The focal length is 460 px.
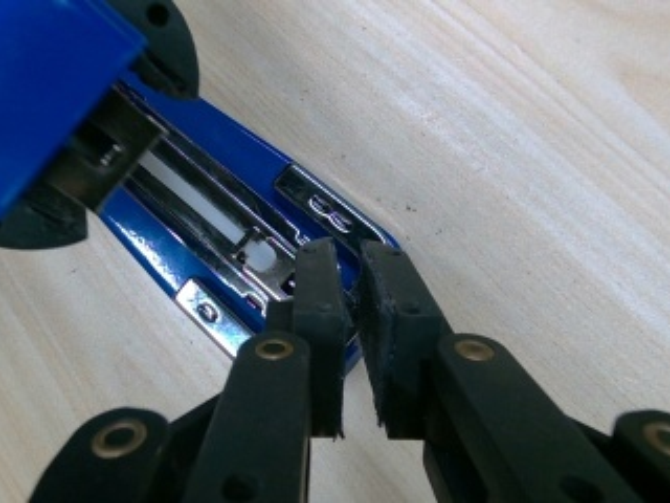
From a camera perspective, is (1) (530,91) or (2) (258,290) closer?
(2) (258,290)

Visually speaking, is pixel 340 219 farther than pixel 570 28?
No

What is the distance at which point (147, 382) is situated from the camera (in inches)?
5.53

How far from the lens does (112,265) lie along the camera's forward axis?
15.0 cm

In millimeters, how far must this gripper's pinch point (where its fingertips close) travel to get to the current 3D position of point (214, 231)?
40

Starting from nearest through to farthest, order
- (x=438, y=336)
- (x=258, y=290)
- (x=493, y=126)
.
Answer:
(x=438, y=336)
(x=258, y=290)
(x=493, y=126)

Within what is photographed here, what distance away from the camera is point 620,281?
0.428 ft

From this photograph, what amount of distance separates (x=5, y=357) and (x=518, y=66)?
19.5 cm

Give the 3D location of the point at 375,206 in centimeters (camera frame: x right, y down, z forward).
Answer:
(1.2, -1.4, 14.3)

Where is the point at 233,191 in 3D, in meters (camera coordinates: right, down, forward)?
(-0.030, -0.018, 0.133)

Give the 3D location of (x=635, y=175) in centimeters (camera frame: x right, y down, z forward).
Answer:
(8.6, -2.2, 13.6)

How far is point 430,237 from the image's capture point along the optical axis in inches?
5.47

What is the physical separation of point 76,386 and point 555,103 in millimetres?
176

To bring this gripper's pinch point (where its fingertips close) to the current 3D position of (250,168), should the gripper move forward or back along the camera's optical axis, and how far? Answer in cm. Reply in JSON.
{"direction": "forward", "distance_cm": 2.7}

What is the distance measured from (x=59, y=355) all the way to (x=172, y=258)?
0.06m

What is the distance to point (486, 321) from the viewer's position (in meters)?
0.13

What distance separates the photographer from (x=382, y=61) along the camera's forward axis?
153mm

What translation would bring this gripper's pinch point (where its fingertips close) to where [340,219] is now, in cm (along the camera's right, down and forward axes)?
(-0.1, -1.5, 1.1)

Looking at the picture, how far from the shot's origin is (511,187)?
0.14m

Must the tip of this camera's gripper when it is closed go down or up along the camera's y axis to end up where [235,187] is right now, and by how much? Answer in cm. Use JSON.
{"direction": "up", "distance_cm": 2.5}

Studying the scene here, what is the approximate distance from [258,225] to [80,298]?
0.07 metres

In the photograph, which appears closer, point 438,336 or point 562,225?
point 438,336

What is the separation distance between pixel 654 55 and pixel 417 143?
74 mm

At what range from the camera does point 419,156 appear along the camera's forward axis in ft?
0.47

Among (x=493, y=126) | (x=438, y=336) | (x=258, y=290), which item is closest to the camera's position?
(x=438, y=336)

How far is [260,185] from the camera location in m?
0.14

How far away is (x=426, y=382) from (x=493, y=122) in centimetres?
9.9
